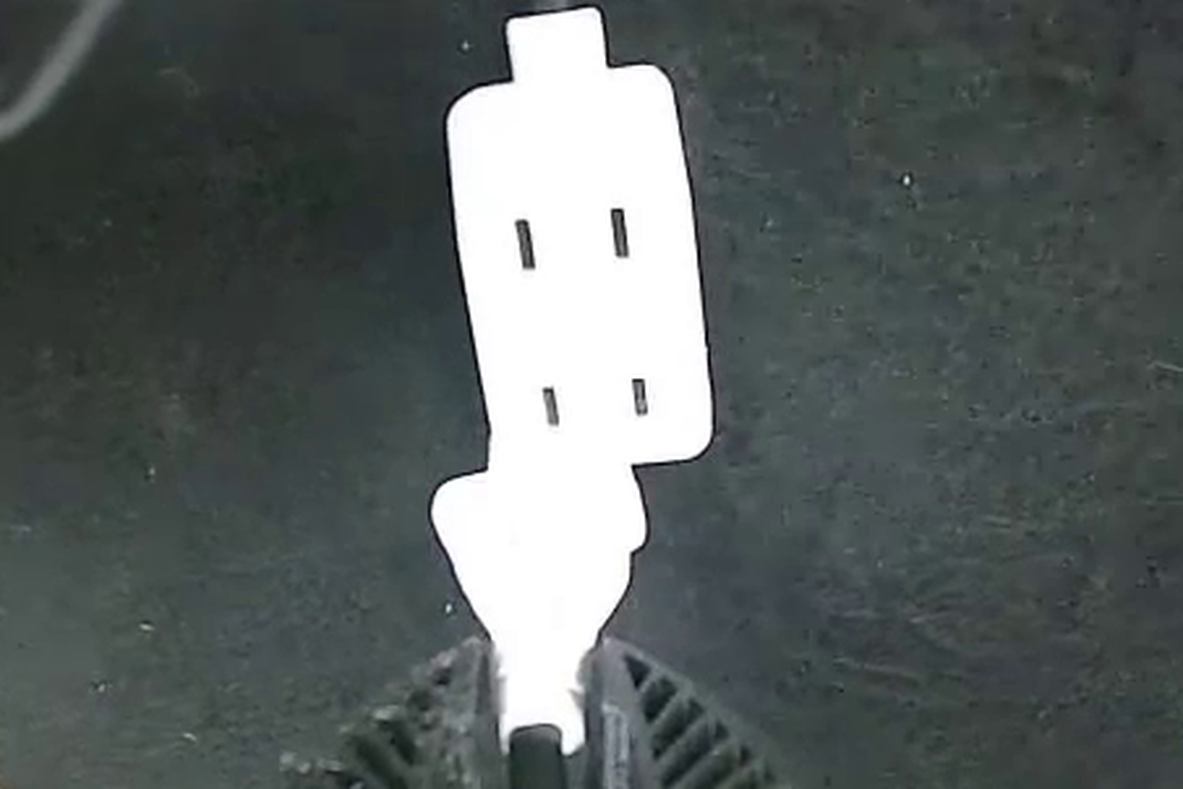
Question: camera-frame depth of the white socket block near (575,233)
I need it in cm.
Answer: It's roughly 14.2 cm from the lens.

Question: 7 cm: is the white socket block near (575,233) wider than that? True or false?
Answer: False

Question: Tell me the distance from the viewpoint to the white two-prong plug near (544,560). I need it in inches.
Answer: I'd estimate 5.4 in.

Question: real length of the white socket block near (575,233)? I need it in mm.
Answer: close to 56 mm

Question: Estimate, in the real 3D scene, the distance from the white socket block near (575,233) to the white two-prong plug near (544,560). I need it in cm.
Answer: 3.9 cm

